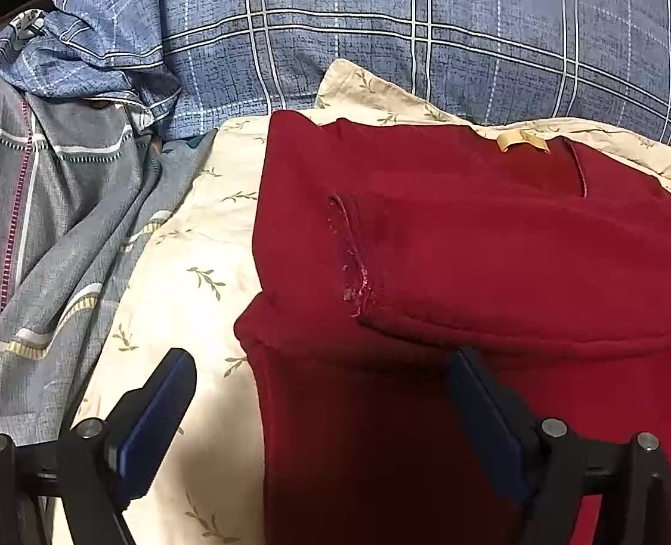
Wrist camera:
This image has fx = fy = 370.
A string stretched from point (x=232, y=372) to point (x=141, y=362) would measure 49 mm.
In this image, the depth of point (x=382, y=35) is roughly 271 mm.
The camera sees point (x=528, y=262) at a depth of 152 mm.
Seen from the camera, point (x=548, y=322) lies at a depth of 134 mm.
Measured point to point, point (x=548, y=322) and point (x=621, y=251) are 88 mm apart.
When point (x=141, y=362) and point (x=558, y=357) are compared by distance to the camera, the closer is point (x=558, y=357).
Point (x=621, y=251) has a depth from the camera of 164 mm.
